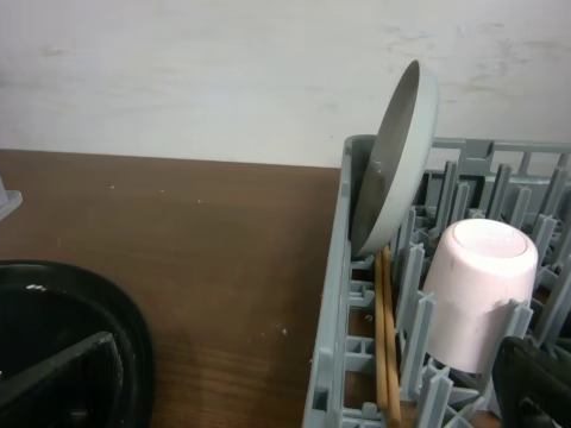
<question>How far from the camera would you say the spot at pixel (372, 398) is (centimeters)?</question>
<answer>25.5 centimeters, roughly.</answer>
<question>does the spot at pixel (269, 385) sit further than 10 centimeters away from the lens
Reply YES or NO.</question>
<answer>YES.</answer>
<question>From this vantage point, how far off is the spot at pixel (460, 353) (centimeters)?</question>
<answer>It's about 24.5 centimeters away.</answer>
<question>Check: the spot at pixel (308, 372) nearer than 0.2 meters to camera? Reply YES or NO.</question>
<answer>NO.</answer>
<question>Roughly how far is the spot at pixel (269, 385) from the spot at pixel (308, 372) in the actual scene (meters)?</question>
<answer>About 0.031 meters apart.</answer>
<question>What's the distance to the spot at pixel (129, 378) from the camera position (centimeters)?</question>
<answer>Estimated at 27.7 centimeters.</answer>
